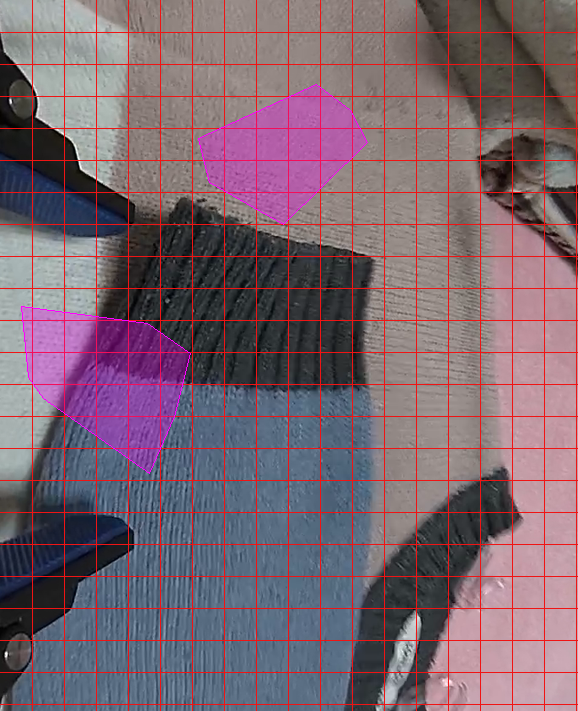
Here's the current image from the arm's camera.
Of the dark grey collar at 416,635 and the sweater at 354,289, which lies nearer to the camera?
the sweater
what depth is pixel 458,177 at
about 18.7 cm
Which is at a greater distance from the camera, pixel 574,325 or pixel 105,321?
pixel 574,325
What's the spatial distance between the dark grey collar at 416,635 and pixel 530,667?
about 16.3 cm
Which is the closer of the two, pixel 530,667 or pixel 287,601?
pixel 287,601
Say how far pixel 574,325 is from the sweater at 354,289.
about 21.2 cm
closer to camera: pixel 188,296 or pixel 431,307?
pixel 188,296
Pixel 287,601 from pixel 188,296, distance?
about 10.1 cm
